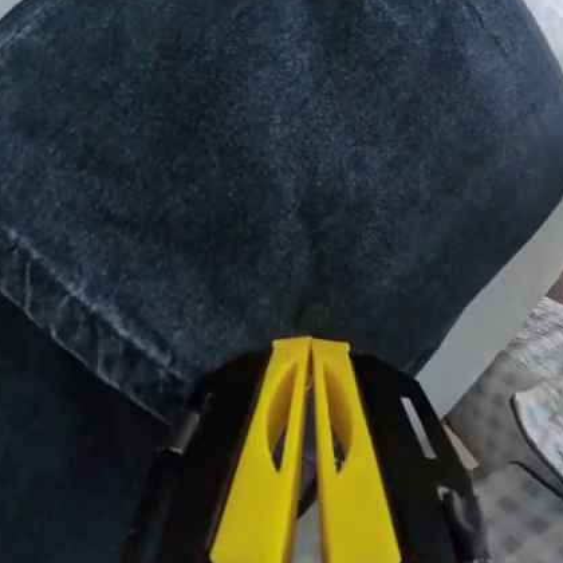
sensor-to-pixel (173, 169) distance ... 14.2 cm
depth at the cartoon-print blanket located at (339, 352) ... not in the image
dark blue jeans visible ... Y
